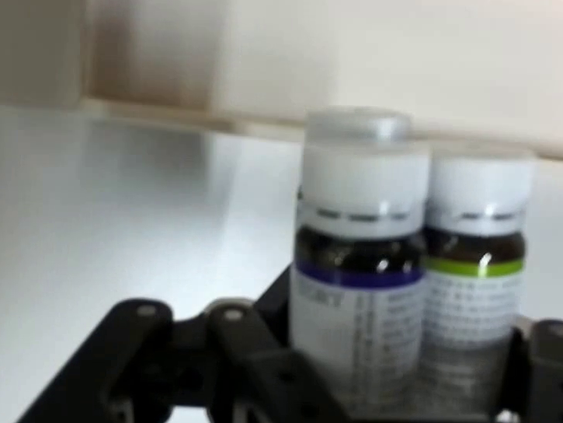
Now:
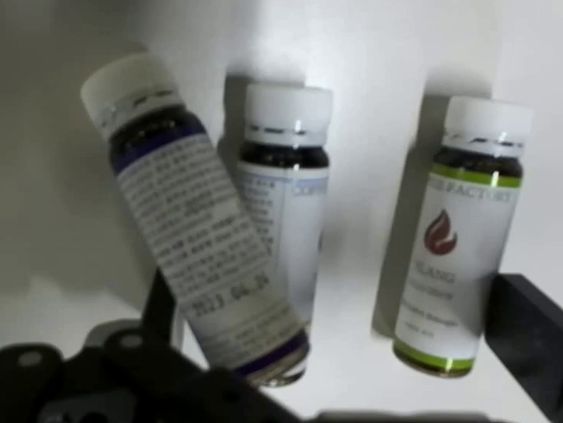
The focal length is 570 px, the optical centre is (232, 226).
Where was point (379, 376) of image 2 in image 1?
out of view
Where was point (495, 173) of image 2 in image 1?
moved
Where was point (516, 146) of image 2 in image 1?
moved
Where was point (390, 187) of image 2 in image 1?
hidden
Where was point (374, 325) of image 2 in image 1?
hidden
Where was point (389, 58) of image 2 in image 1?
[251, 229]
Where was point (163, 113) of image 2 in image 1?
moved
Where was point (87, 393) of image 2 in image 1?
on the gripper
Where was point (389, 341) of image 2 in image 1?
hidden
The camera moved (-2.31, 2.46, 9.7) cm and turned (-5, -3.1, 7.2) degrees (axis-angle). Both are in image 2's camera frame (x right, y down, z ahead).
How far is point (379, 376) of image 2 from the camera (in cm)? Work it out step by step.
Match in image 1: out of view, so can't triangulate
Depth by eye: about 19.3 cm
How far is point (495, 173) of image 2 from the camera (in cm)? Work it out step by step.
Match in image 1: it moved, so can't triangulate
Depth by eye: about 15.3 cm
